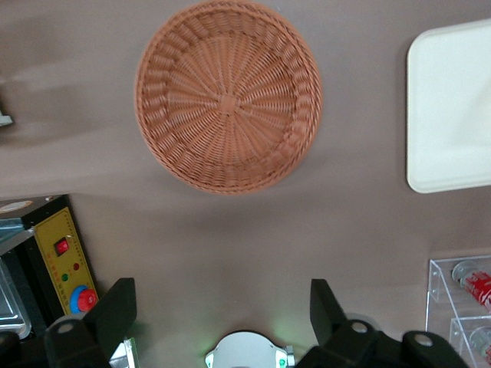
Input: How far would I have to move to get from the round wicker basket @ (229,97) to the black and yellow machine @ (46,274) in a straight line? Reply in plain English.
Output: Approximately 44 cm.
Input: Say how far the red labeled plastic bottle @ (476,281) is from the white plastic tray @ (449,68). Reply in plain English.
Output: Looks like 37 cm.
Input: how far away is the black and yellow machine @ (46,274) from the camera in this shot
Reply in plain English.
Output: I'd say 51 cm.
